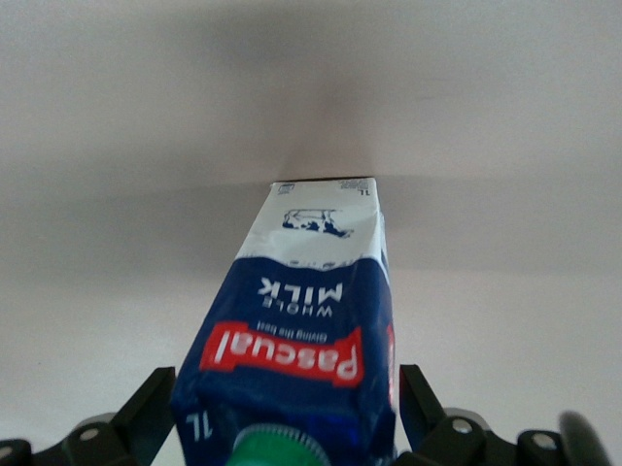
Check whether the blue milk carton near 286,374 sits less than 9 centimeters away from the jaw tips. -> Yes.
